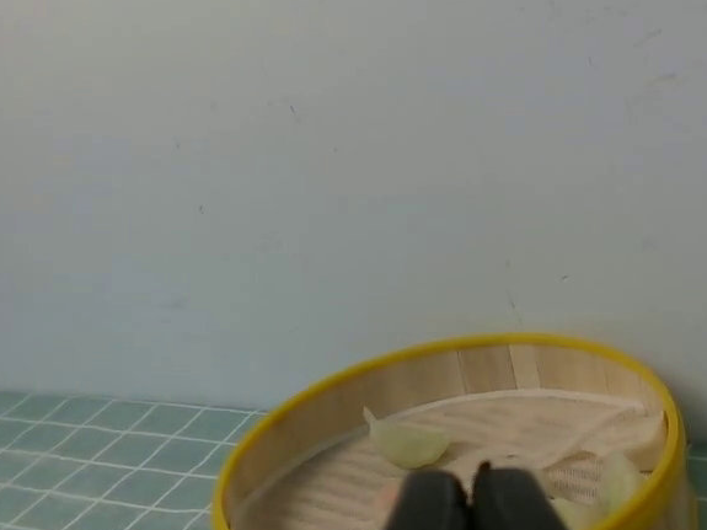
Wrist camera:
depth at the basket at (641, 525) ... 513 mm
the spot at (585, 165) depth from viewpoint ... 638 mm
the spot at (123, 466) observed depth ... 821 mm
